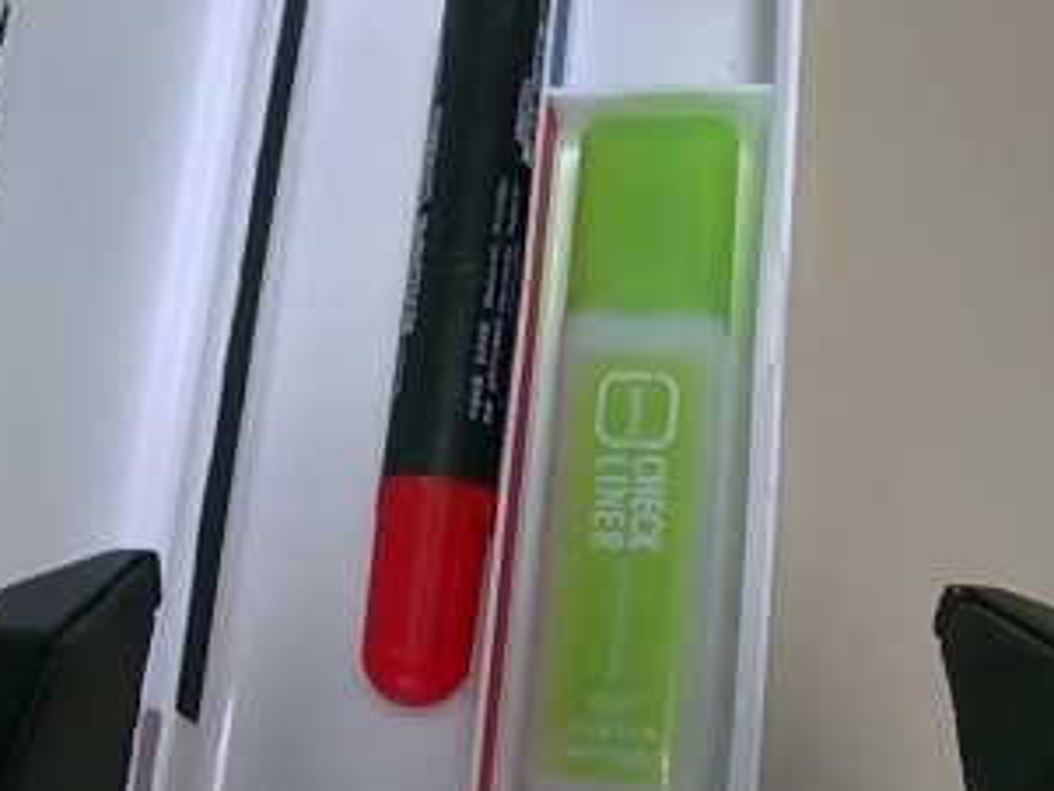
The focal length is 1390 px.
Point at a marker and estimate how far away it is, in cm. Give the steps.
Location: (467, 253)
Endpoints: (404, 320), (516, 334)
Size in the image = √((516 - 404)² + (334 - 320)²) = 113 px
Real size ≈ 1.7 cm
Distance from the camera = focal length × real size / size in the image = 1390 × 1.7 / 113 = 20.9 cm
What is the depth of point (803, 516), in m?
0.211
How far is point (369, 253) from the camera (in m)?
0.232
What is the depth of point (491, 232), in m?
0.216
